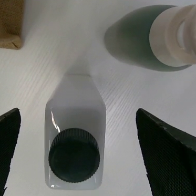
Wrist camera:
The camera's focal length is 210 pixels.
How far in front of the tool tip does the grey-green bottle @ column 132, row 41 sit along the gripper's axis, ignoring sideways offset?
A: 6.6 cm B: 1.7 cm C: 3.3 cm
Answer: A
Could you tell me how far to the left or right the grey-green bottle @ column 132, row 41 is from the fingers?
A: left by 4.9 cm B: right by 4.9 cm
Answer: B
Camera distance of the white bottle @ column 74, row 107?
A: 30.1 cm B: 15.1 cm
Answer: B
